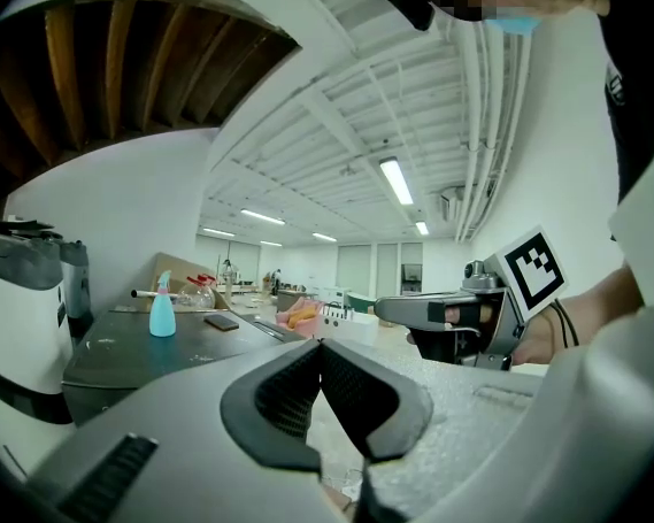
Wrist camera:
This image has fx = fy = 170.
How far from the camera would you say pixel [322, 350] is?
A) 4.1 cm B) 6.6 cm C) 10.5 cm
C) 10.5 cm
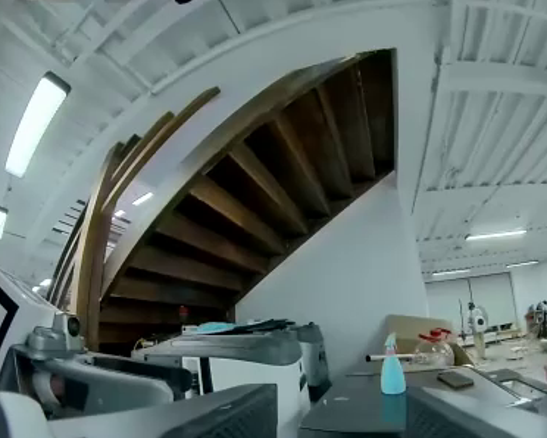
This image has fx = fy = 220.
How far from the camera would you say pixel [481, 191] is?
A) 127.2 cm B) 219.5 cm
B) 219.5 cm
